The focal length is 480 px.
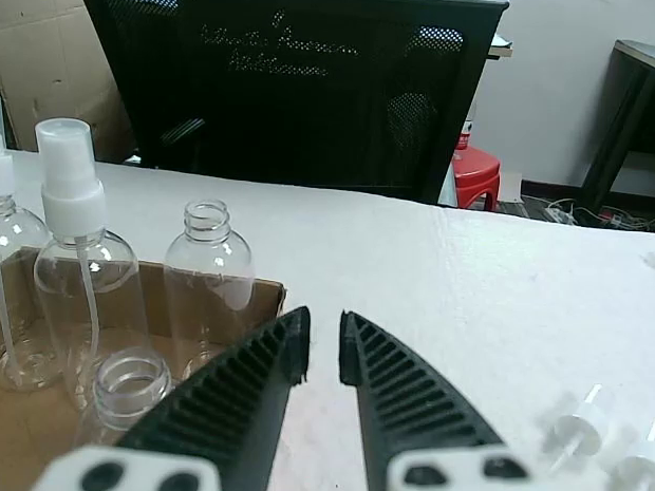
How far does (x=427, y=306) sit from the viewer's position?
0.371m

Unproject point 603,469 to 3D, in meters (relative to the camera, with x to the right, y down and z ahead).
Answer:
(0.156, 0.126, 0.265)

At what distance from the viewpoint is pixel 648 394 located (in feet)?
1.041

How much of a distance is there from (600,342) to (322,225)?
0.826ft

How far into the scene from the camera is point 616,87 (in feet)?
6.783

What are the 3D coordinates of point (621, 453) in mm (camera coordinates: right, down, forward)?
(172, 122, 275)

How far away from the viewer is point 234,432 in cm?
8.6

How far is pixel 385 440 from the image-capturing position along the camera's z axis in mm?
86

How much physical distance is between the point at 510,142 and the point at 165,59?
202.5 centimetres

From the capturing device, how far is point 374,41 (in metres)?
0.539

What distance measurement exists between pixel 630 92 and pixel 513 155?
1.754 ft

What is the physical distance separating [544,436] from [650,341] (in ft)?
0.500

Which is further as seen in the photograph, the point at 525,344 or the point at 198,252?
the point at 525,344

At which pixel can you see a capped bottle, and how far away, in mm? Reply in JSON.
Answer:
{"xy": [79, 275], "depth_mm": 218}

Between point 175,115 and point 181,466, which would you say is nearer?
point 181,466

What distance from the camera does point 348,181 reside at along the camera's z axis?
67.8 cm

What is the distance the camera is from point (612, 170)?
7.224ft

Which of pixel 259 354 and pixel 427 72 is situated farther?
pixel 427 72
